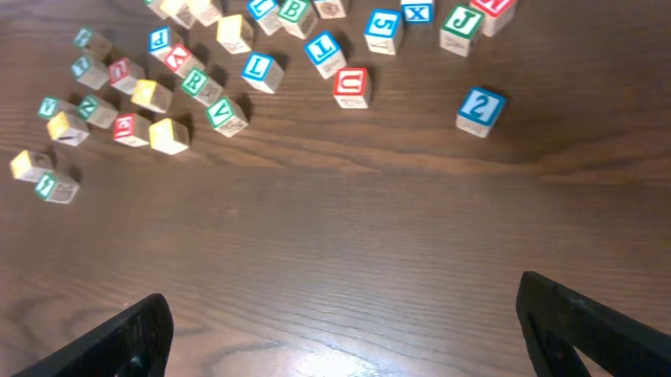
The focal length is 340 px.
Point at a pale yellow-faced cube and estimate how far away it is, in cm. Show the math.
Position in the image: (31, 163)
Endpoints: (28, 181), (34, 152)
Span in the image = √((34 − 28)² + (181 − 152)²) = 30 px
Physical span ≈ 4.1 cm
Depth = focal length × physical span ÷ span in the image = 340 × 4.1 ÷ 30 = 46.5 cm
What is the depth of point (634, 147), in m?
0.281
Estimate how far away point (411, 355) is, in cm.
30.0
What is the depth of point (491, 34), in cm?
32.9
